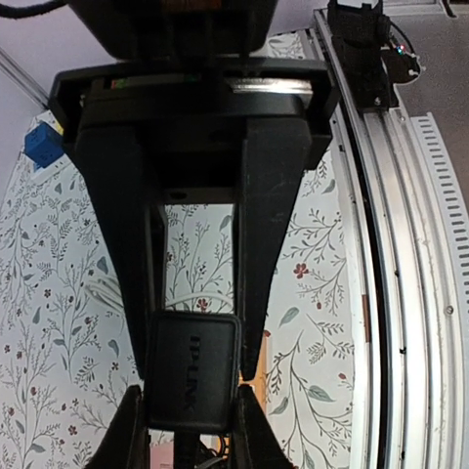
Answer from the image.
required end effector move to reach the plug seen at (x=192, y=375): Right: 0.1 centimeters, then up: 1.5 centimeters, then back: 0.1 centimeters
